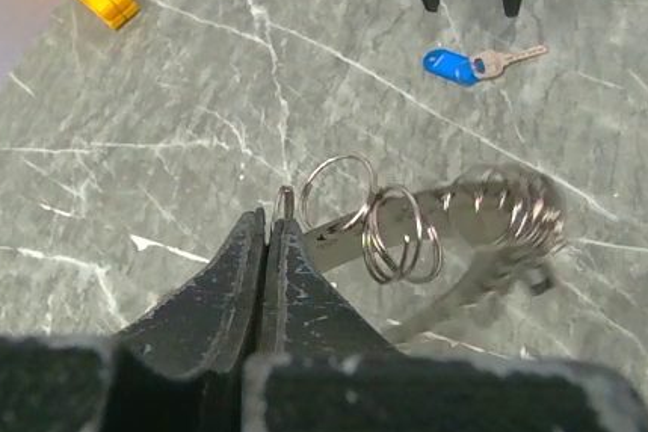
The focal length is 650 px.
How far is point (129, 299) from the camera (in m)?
0.474
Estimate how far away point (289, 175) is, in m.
0.481
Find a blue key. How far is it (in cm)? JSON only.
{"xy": [446, 62], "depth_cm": 47.8}
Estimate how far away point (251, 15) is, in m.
0.595
